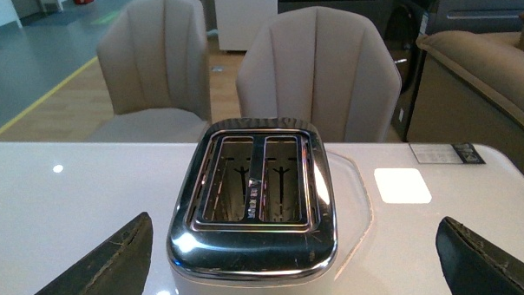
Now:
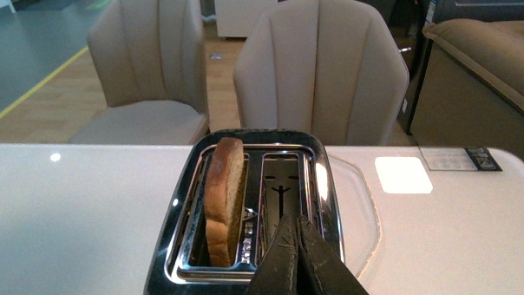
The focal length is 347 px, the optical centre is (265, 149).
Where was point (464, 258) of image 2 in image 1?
hidden
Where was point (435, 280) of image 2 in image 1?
[422, 257]
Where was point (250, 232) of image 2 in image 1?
[255, 195]
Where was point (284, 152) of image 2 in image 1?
[284, 135]
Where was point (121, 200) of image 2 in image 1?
[133, 191]
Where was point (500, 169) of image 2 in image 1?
[483, 162]
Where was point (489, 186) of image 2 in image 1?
[474, 177]
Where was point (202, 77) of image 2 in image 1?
[206, 85]
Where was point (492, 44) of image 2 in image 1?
[481, 53]
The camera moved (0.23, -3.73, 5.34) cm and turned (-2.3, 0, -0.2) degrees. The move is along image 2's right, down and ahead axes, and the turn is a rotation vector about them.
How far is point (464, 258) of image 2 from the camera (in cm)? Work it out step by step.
In image 1: hidden, so can't triangulate
Depth by eye ≈ 49.4 cm
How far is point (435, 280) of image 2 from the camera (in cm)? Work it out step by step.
In image 1: (422, 257)
Lens distortion: small
Corrected for the turn = (422, 257) rotated by (2.3, 0, 0.2) degrees = (420, 242)
Parallax in y = 242 − 280 = -38 px
Pixels from centre = 242 − 149 = 93 px
Depth = (focal length × move down − pixels from centre × move ahead) / parallax = (347 × (-3.73) − 93 × 5.34) / (-38) = (-1294.31 − 496.62) / (-38) = -1790.93 / (-38) = 47.1 cm
